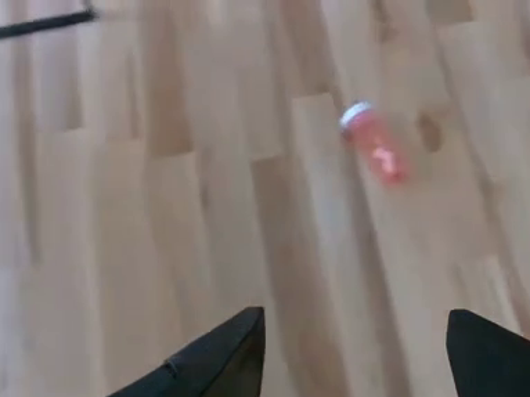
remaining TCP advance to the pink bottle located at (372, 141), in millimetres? about 278 millimetres
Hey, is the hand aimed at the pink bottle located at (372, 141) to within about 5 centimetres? yes
